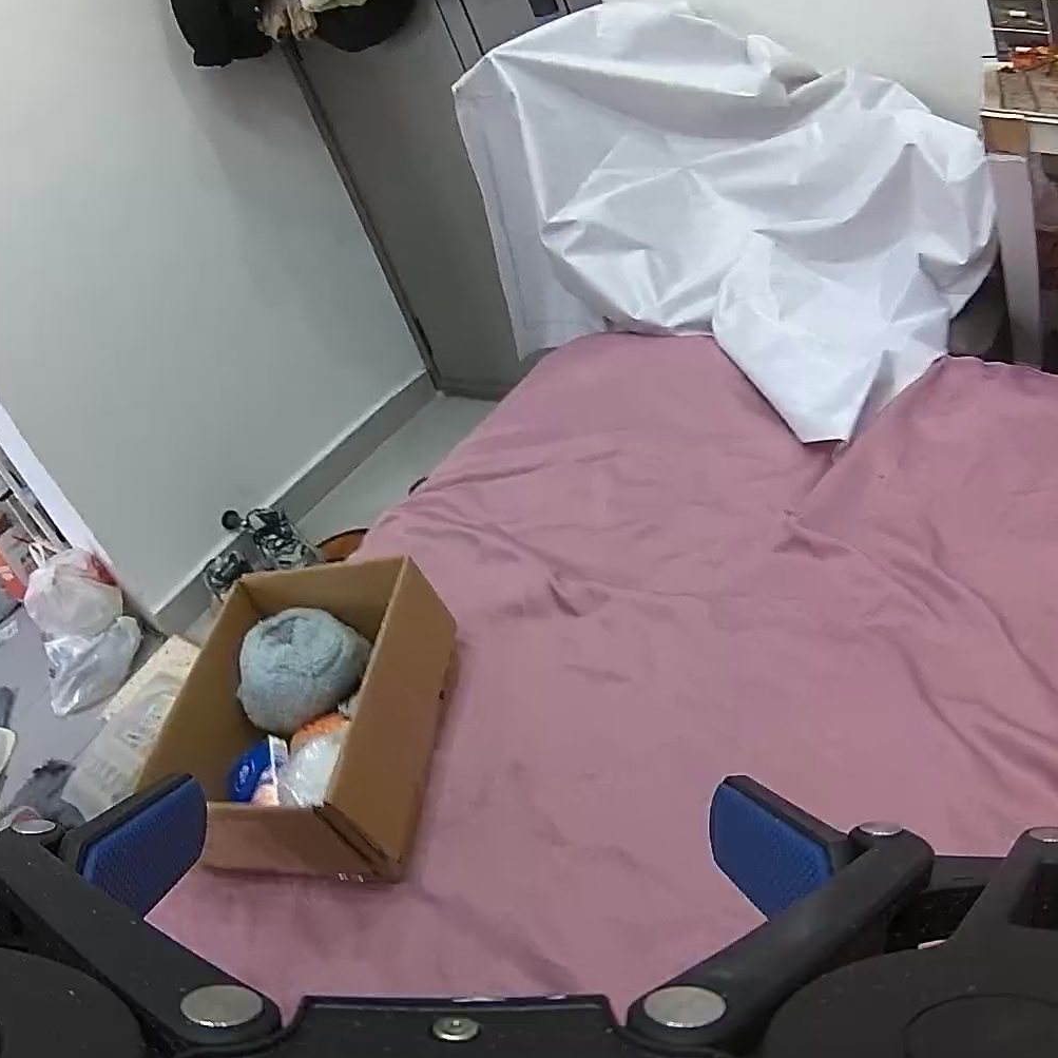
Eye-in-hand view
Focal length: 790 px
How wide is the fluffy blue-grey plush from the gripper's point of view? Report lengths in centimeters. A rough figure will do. 9
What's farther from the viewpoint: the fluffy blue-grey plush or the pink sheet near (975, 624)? fluffy blue-grey plush
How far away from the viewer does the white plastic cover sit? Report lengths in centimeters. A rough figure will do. 83
